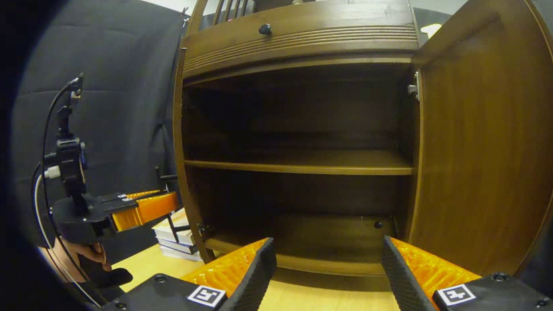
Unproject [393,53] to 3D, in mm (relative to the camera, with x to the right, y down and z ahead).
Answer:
(185, -199, 282)

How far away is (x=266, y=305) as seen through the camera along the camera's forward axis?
1.379 ft

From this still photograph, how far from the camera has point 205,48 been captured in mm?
426

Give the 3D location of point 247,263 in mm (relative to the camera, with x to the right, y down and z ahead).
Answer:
(-21, 72, 114)

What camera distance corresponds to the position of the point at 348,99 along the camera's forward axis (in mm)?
627

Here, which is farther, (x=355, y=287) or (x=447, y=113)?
(x=355, y=287)

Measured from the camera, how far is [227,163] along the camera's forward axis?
0.468 m

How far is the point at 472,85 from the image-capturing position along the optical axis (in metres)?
0.128

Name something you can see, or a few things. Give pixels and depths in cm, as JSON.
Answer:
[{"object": "bare shelf", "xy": [300, 163], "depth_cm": 42.1}]

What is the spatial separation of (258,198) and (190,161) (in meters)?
0.399

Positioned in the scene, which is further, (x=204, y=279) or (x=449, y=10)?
(x=449, y=10)

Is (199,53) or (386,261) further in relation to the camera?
(199,53)

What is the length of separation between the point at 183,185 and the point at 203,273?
0.450m

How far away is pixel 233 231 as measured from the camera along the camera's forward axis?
0.635 meters

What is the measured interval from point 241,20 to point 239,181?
22.57 inches

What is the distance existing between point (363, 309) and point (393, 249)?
456mm

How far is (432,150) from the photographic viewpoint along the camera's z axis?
0.785 feet

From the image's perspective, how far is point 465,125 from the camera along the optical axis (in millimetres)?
152
